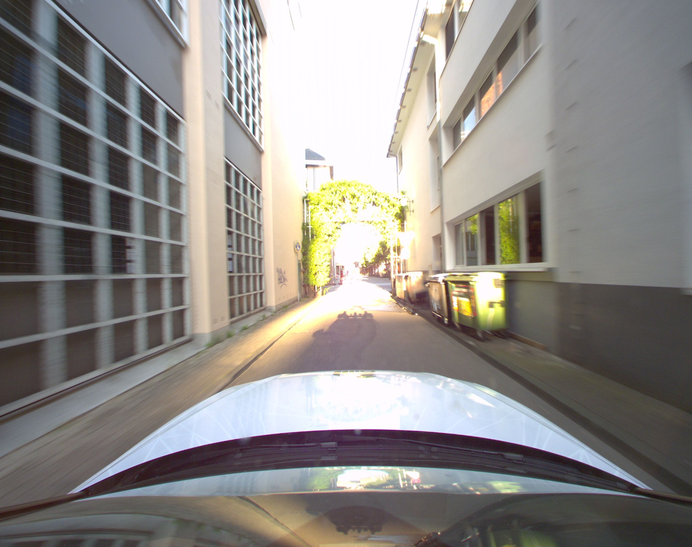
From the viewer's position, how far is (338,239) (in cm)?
1632

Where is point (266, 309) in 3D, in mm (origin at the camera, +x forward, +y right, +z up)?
(9555, -3100, -1383)

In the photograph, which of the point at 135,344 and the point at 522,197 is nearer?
the point at 135,344

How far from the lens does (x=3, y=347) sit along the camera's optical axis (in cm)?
239

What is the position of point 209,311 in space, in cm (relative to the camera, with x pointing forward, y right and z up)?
(525, -287, -78)

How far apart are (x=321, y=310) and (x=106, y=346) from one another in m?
6.93

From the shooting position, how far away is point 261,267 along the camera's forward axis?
9.61m

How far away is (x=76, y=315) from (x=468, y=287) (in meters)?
6.07

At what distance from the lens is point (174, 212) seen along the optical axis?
199 inches

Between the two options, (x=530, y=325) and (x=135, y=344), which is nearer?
(x=135, y=344)

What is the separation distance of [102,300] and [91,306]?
12 centimetres

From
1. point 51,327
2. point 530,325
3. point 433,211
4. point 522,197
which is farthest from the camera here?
point 433,211

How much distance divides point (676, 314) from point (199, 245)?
22.3 ft

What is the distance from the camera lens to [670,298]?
2500 millimetres

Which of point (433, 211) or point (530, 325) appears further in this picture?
point (433, 211)

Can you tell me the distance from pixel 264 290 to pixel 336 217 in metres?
7.99

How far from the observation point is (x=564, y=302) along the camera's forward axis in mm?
3808

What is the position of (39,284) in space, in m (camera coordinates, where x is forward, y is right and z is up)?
(2.79, -3.36, -0.14)

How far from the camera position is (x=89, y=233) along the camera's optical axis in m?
3.24

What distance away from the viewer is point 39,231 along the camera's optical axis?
2.72 metres

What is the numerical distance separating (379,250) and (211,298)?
194 feet

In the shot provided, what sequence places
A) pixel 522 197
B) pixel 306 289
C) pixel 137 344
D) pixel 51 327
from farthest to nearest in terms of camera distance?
pixel 306 289 > pixel 522 197 > pixel 137 344 > pixel 51 327

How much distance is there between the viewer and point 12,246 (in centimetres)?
248
